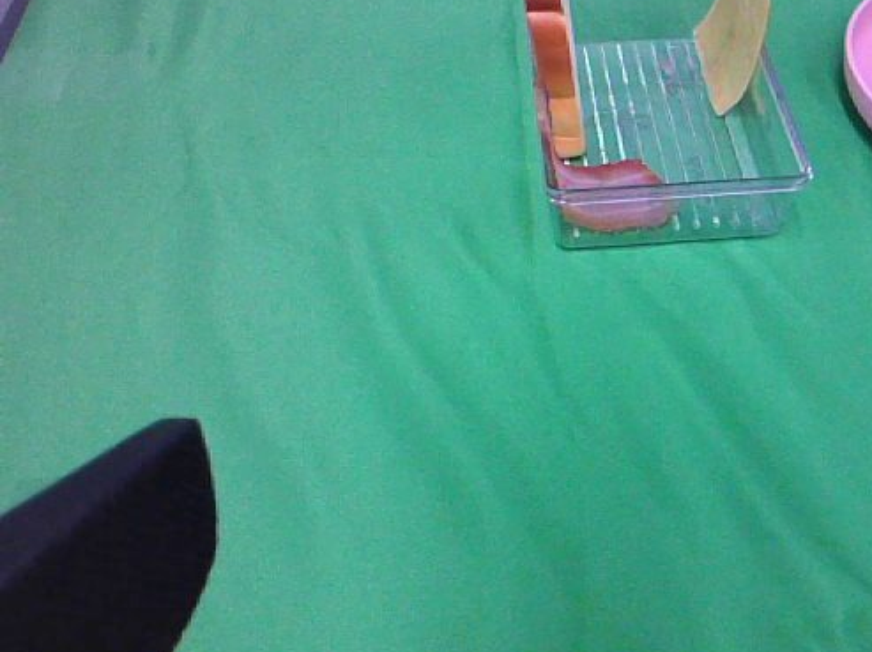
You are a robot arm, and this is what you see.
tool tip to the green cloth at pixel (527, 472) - 0.27 m
